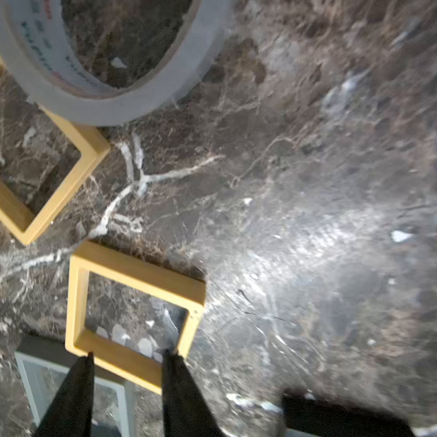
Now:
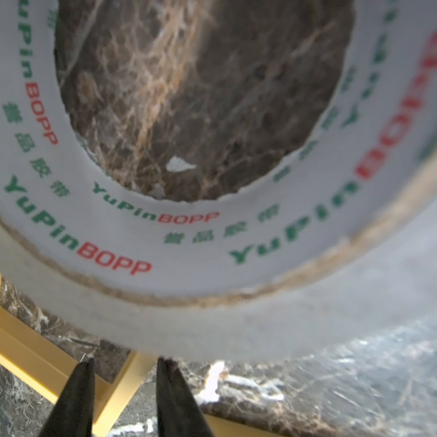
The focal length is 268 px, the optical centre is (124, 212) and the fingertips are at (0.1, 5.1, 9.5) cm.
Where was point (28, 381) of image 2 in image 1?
out of view
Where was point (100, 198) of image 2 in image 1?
[68, 64]
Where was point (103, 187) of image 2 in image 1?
[71, 60]
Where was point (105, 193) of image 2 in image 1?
[72, 63]
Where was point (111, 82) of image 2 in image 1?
out of view
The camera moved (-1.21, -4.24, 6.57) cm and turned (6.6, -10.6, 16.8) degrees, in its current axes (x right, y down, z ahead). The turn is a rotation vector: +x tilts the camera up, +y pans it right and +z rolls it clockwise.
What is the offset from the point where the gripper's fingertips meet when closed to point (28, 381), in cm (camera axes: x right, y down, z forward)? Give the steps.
Match in image 1: out of view, so can't triangulate
Depth by eye ≈ 13.4 cm
Right of the camera ≈ -4.9 cm
Down from the camera ≈ 7.9 cm
Offset = (right, down, depth) − fingertips = (-4.9, 7.9, 13.4) − (0.1, 5.1, 9.5) = (-5.0, 2.8, 3.9) cm
Would the fingertips close on that exact spot? no
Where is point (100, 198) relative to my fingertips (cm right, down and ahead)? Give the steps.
Match in image 1: (68, 64)
Lens distortion: small, but non-square pixels can throw off triangulation
Depth by eye ≈ 7.8 cm
Right of the camera = (x − centre x) × depth ÷ focal length = (100 − 124) × 7.8 ÷ 268 = -0.7 cm
Down from the camera = (y − centre y) × depth ÷ focal length = (198 − 212) × 7.8 ÷ 268 = -0.4 cm
Offset = (right, down, depth) − fingertips = (-0.7, -0.4, 7.8) − (0.1, 5.1, 9.5) = (-0.8, -5.5, -1.7) cm
Would the fingertips close on that exact spot? no
